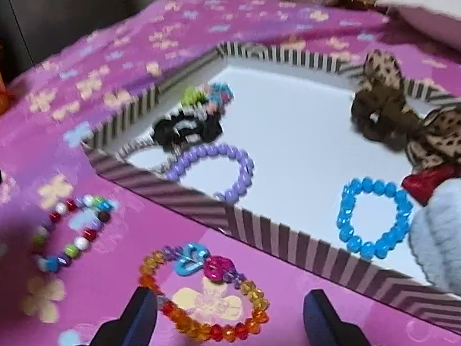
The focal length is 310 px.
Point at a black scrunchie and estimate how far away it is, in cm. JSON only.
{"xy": [167, 133], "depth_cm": 25.3}
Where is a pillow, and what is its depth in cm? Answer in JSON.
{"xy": [458, 27], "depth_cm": 31.2}
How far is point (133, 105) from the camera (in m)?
0.265
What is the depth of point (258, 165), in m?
0.239
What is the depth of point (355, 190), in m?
0.206
